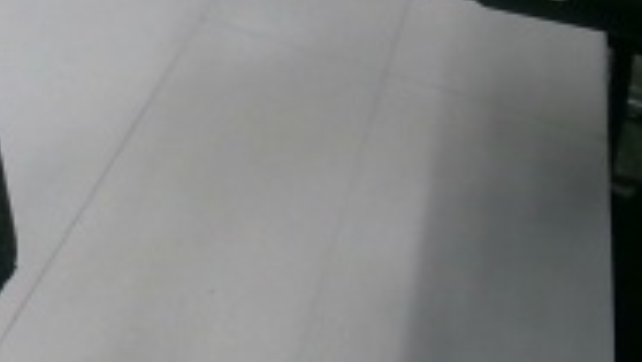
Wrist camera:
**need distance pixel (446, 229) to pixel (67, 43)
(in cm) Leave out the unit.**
18.6

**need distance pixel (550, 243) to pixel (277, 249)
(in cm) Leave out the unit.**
11.1

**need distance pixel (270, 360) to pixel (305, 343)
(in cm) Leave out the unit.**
1.4

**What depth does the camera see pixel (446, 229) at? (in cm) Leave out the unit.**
29.7

